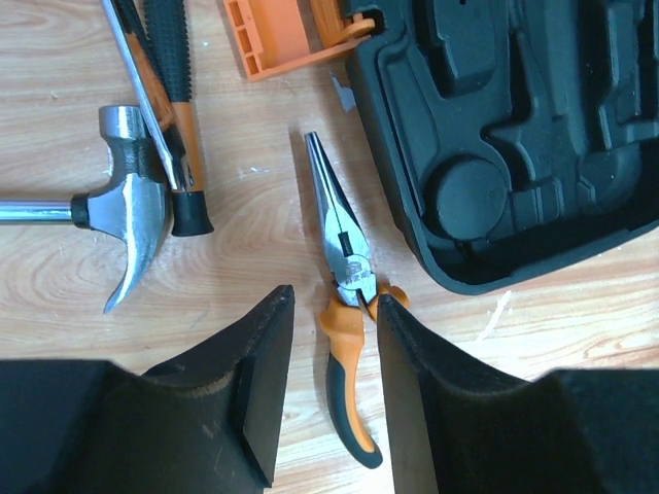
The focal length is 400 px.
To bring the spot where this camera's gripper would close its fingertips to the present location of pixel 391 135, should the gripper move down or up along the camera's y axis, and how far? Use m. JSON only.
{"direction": "up", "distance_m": 0.059}

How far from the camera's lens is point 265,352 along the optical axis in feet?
0.306

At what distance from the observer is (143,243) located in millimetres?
142

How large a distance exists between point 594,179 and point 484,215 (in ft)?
0.245

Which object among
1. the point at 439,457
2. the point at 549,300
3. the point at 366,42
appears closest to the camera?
the point at 439,457

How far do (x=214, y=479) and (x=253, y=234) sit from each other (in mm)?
113

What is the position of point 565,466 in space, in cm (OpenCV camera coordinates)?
(1.9, 1.8, 3.2)

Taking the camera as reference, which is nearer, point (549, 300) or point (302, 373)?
point (302, 373)

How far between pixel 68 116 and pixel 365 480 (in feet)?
0.719

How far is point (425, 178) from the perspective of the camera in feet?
0.548

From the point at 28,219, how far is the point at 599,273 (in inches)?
10.71

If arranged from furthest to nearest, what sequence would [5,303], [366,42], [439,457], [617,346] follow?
1. [617,346]
2. [5,303]
3. [366,42]
4. [439,457]

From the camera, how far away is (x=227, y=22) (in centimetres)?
14.8

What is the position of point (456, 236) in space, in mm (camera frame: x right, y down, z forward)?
(52, -6, 173)

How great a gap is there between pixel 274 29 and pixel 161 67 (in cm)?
4.2

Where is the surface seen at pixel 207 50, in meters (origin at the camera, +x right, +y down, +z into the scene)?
(-0.048, -0.074, 0.148)

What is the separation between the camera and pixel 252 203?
16.6 cm

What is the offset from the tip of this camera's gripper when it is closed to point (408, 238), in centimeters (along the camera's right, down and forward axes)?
(3.0, -2.4, 1.4)

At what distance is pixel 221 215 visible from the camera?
164 millimetres

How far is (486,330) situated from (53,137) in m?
0.213

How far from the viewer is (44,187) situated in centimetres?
14.5

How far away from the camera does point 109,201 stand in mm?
136

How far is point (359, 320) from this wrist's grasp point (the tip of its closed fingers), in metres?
0.027

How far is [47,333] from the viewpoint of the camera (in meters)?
0.157

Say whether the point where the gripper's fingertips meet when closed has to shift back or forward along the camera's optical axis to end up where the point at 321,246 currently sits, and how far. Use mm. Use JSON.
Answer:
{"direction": "forward", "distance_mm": 29}

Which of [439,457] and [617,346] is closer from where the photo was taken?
[439,457]
